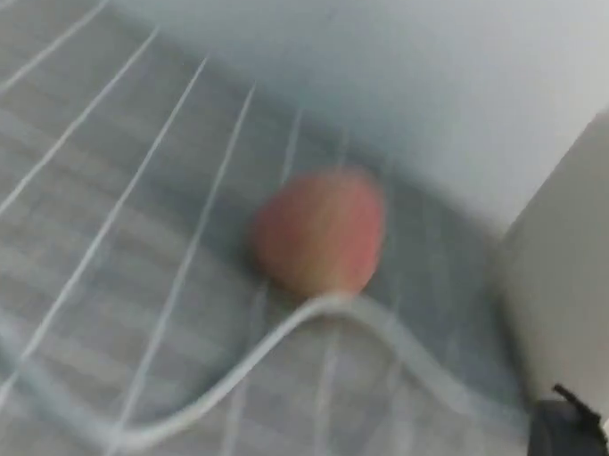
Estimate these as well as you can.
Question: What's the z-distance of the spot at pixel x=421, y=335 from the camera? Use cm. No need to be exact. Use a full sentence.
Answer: Relative to the camera, the spot at pixel x=421, y=335 sits at a depth of 50 cm.

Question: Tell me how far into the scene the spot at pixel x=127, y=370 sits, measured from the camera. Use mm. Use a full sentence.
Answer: Along the camera's viewing axis, the spot at pixel x=127, y=370 is 334 mm out.

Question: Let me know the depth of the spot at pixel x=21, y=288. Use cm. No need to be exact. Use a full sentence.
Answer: Seen from the camera, the spot at pixel x=21, y=288 lies at a depth of 34 cm.

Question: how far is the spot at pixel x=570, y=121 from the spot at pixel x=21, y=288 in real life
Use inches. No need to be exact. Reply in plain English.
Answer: Straight-line distance, the spot at pixel x=21, y=288 to the spot at pixel x=570, y=121: 23 in.

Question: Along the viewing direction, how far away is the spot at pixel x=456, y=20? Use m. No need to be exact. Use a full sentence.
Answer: Along the camera's viewing axis, the spot at pixel x=456, y=20 is 0.72 m out.

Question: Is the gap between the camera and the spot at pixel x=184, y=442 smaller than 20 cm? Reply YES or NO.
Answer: NO.

